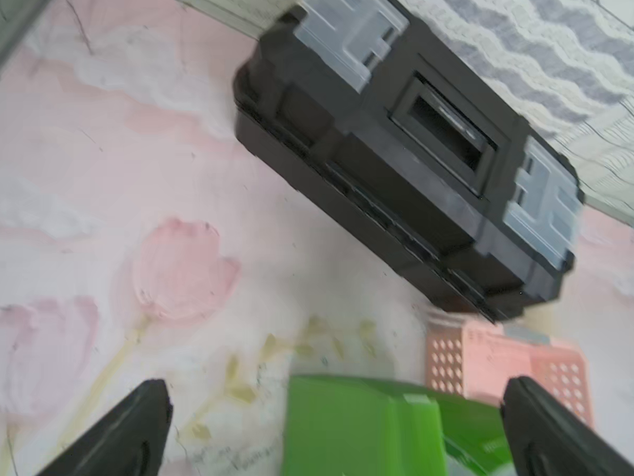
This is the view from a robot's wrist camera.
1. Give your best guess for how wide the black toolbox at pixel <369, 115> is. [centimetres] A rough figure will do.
24 centimetres
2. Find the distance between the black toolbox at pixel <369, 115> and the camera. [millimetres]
346 millimetres
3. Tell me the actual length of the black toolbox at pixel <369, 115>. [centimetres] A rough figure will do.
39 centimetres
